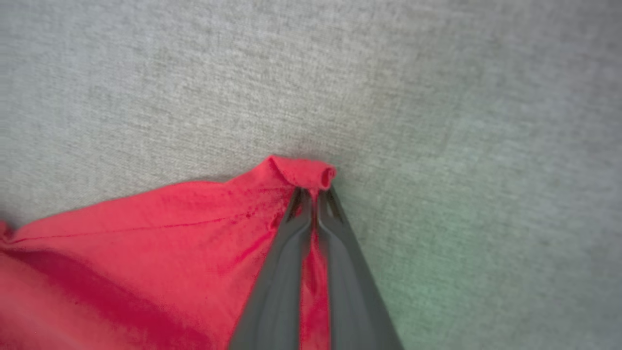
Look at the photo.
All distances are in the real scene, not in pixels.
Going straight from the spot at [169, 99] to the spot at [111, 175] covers 4.7 cm.
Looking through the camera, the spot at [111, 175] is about 10.1 cm away.
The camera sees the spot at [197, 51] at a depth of 8.3 cm.
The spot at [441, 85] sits 7.3 cm from the camera.
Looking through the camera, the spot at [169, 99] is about 8.9 cm away.
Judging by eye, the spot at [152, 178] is 9.8 cm from the camera.
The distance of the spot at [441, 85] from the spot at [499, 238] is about 5.7 cm.
